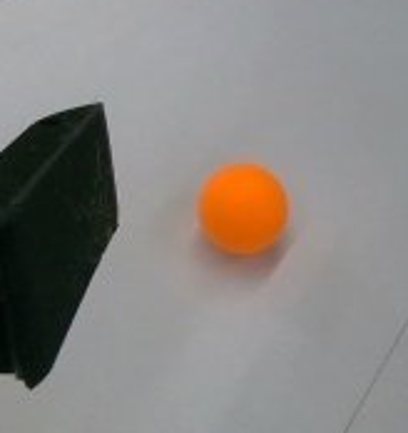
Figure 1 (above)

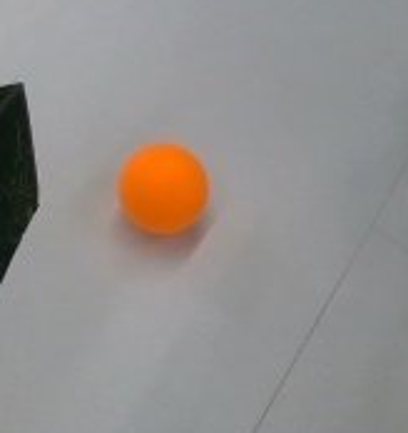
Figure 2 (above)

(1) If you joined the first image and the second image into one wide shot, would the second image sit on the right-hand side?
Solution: yes
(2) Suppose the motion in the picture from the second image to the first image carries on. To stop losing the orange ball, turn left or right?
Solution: right
